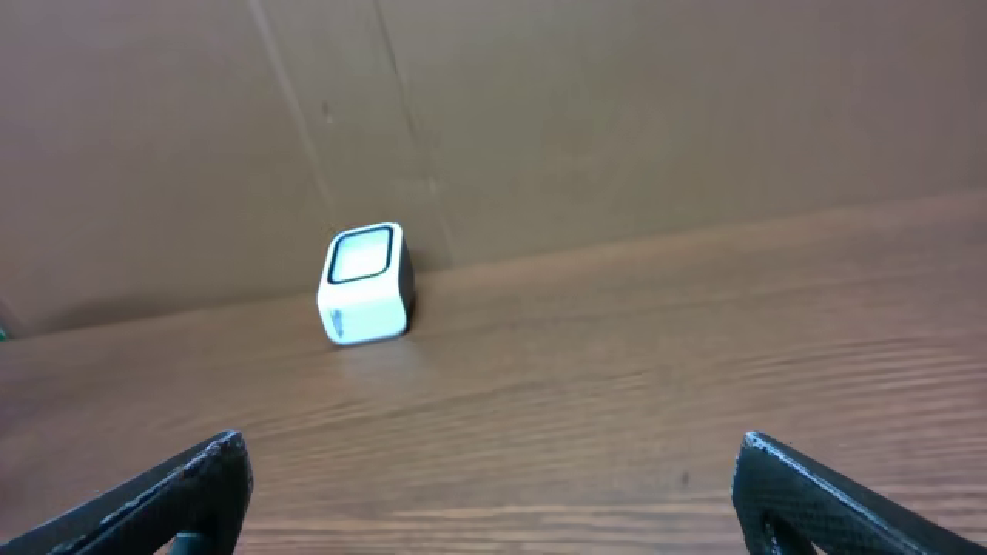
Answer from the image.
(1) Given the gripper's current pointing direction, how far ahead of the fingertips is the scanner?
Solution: 392 mm
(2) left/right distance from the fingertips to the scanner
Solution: 129 mm to the left
